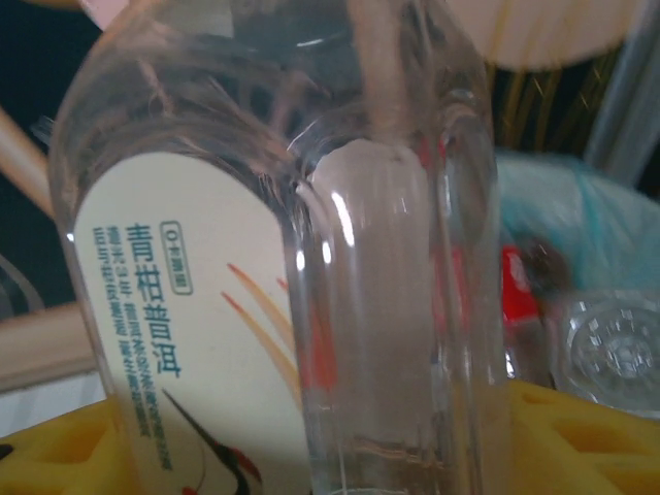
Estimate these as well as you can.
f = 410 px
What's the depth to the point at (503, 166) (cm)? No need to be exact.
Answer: 29 centimetres or so.
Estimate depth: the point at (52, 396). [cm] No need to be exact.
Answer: I'd say 59 centimetres.
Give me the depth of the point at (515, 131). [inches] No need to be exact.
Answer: About 17 inches.
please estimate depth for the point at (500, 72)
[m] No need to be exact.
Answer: The camera is 0.39 metres from the point at (500, 72).
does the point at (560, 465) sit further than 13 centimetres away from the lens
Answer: No
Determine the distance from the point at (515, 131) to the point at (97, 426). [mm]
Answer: Around 473 millimetres, point to point.
